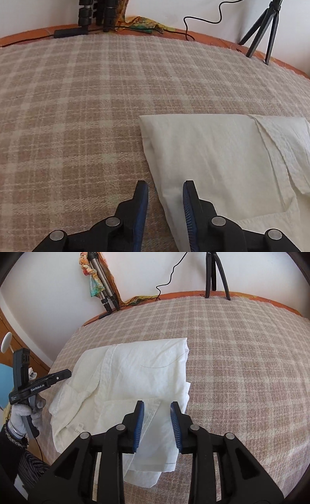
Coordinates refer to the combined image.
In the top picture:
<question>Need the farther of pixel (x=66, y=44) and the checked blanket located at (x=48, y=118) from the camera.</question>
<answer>pixel (x=66, y=44)</answer>
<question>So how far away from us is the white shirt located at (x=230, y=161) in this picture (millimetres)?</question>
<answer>154 millimetres</answer>
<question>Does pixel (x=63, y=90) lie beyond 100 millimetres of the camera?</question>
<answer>yes</answer>
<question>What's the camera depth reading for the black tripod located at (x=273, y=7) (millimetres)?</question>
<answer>333 millimetres</answer>
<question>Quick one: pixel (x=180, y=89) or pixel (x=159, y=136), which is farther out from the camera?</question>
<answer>pixel (x=180, y=89)</answer>
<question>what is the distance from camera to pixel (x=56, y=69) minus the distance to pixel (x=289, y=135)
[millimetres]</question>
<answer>40 millimetres</answer>
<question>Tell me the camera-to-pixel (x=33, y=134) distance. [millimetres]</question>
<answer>157 millimetres</answer>
